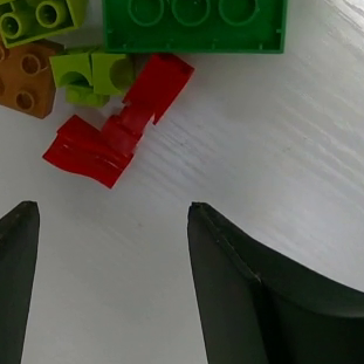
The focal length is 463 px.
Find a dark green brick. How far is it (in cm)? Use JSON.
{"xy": [194, 3], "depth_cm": 15.9}
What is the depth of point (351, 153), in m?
0.174
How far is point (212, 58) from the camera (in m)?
0.174
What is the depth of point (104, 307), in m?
0.240
